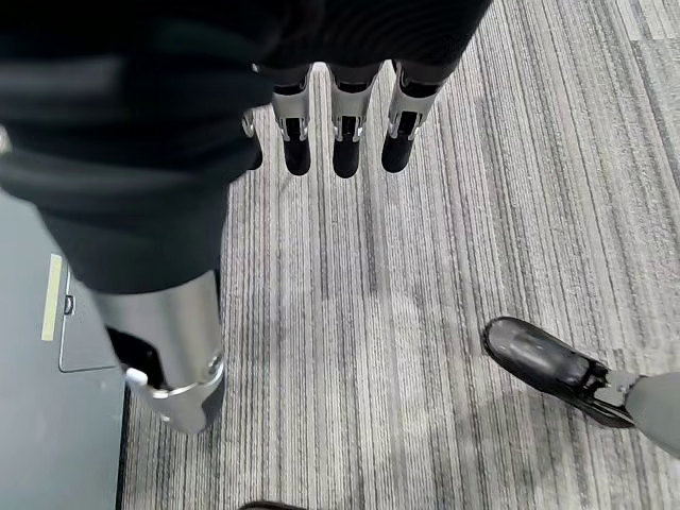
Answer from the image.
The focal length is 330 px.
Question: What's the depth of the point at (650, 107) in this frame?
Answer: 48.3 centimeters

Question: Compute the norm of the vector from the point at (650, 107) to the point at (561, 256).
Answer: 27.1 centimeters

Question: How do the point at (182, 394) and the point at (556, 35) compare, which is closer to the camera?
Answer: The point at (182, 394)

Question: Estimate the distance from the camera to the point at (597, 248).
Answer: 45.2 centimeters

